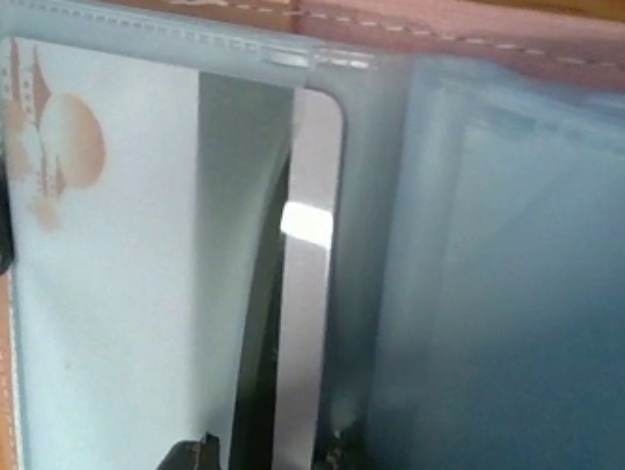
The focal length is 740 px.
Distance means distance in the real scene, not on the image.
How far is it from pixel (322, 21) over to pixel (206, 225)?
0.028m.
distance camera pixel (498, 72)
0.071m.
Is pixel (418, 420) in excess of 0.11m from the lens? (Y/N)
N.
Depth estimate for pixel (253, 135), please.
0.082m.
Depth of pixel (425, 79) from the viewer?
0.074m.
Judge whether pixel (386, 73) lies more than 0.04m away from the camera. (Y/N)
Y.
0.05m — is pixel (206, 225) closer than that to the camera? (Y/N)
N.
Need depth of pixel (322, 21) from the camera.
0.080m.
